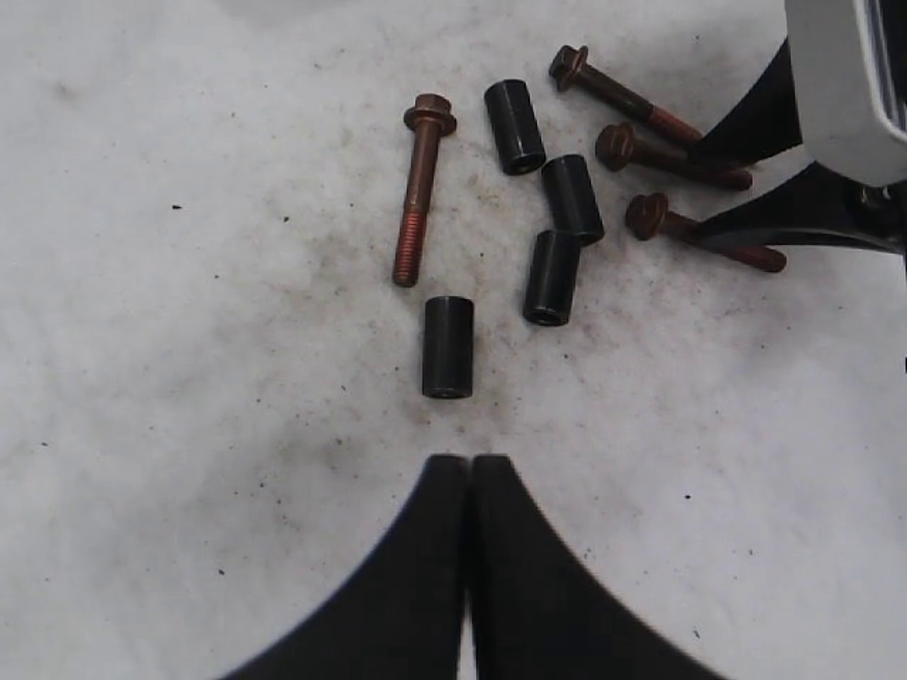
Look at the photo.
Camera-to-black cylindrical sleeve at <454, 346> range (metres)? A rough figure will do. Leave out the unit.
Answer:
0.24
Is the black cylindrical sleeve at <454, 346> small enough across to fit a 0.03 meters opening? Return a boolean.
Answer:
true
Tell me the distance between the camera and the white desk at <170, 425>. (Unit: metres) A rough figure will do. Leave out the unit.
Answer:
0.22
